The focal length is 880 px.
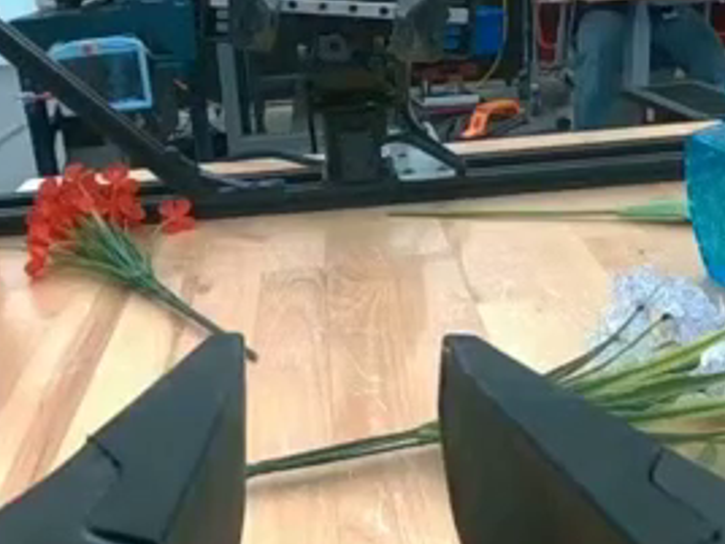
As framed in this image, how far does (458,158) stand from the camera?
79.0cm

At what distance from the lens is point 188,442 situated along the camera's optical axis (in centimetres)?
7.4

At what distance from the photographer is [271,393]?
479 millimetres

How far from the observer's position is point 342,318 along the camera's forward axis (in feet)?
1.852

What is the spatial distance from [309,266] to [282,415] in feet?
0.666

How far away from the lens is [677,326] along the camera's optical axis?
0.499 meters

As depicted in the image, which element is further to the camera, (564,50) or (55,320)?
(564,50)

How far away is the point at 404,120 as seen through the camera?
0.789 m

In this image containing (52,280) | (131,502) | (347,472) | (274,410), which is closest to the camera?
(131,502)

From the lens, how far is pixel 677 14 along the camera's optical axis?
11.328 feet

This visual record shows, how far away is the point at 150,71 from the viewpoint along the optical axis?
2.757 meters

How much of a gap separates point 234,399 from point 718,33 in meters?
4.017

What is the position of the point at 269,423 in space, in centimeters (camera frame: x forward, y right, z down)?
(45.3, -4.9, 7.7)

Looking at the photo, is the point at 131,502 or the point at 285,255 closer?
the point at 131,502

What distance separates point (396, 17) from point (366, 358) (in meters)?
0.210

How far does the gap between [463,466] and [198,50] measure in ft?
8.605

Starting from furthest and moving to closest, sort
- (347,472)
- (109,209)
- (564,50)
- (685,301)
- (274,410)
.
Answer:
(564,50), (109,209), (685,301), (274,410), (347,472)

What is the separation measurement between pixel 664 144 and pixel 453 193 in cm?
20.8

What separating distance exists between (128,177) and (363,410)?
15.60 inches

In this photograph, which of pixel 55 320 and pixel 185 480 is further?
pixel 55 320

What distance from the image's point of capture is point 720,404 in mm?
406

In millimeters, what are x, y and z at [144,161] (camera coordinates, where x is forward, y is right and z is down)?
(754, -193, -98)

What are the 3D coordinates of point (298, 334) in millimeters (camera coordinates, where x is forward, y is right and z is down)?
(543, -41, 38)
